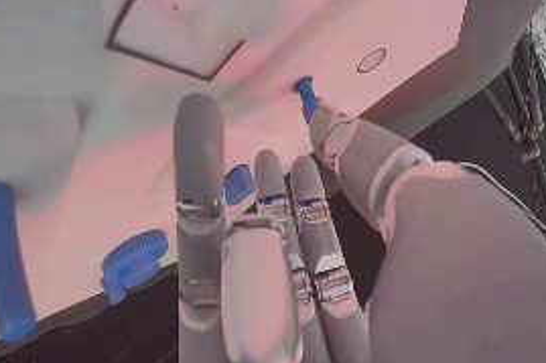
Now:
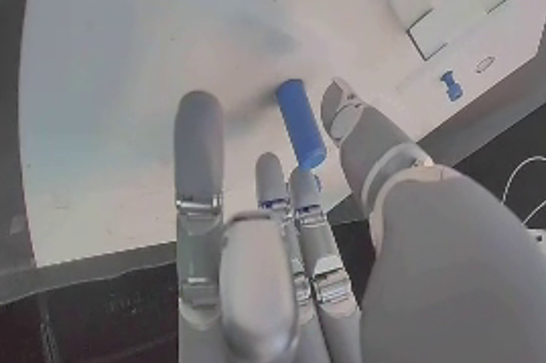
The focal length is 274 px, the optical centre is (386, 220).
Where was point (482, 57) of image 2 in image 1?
[367, 52]
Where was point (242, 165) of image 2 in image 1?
[36, 254]
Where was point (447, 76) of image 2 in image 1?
[305, 86]
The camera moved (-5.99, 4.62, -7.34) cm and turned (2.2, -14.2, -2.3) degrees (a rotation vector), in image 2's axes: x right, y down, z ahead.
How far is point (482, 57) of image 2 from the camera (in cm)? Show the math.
Same point in image 1: (367, 52)
Lens distortion: too large to triangulate
Depth by eye ≈ 23.6 cm
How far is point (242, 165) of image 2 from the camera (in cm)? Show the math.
Same point in image 1: (36, 254)
Lens distortion: too large to triangulate
Depth by eye ≈ 19.4 cm
